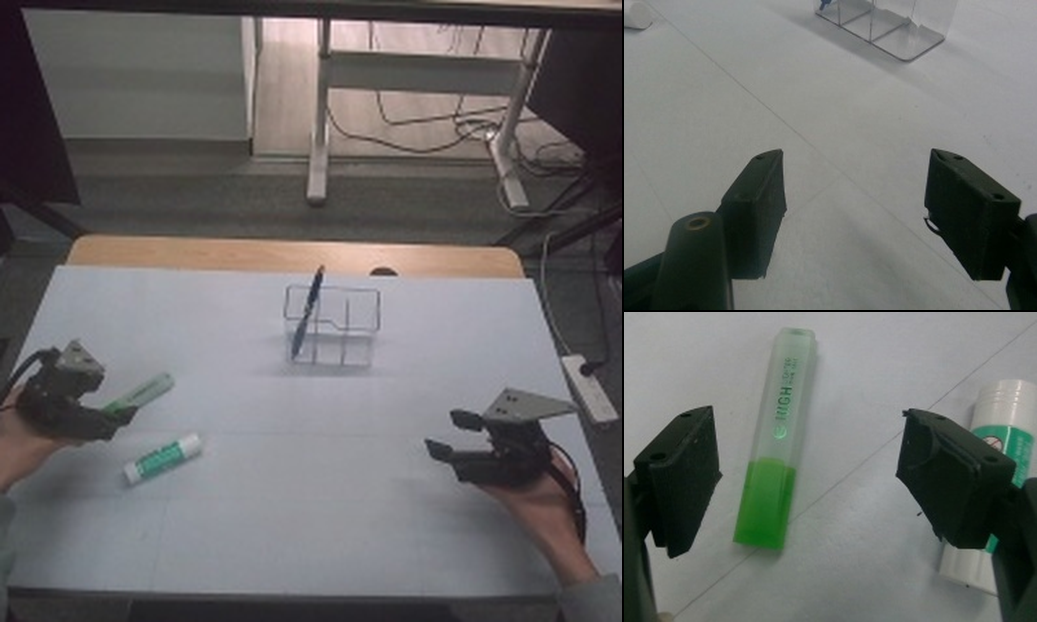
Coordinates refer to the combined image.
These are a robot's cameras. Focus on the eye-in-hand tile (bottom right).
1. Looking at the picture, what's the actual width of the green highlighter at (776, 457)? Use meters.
0.02 meters.
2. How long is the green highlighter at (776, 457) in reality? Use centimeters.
12 centimeters.
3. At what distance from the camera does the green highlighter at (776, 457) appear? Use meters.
0.14 meters.
